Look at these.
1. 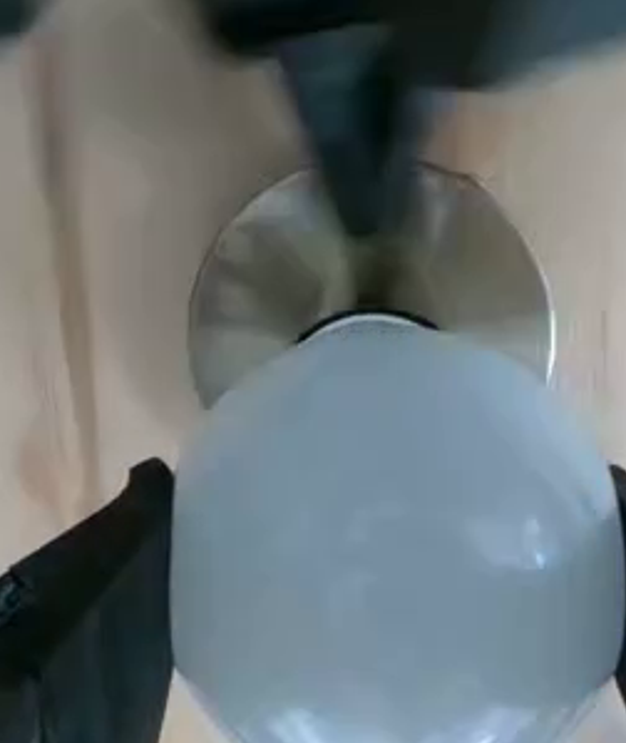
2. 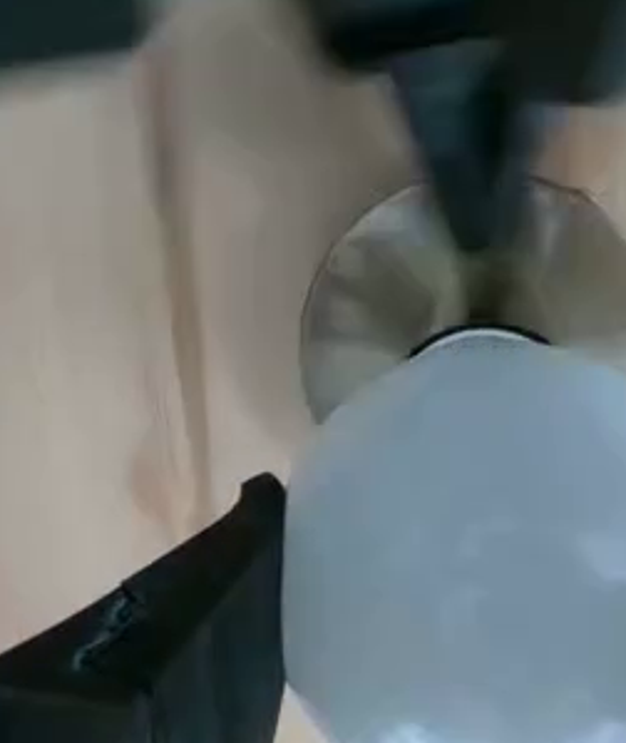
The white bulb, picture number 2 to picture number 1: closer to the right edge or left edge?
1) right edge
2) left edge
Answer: 2)
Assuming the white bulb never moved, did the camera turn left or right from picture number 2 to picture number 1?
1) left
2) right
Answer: 2)
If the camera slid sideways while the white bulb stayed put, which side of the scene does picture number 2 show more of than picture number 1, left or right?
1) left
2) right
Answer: 1)
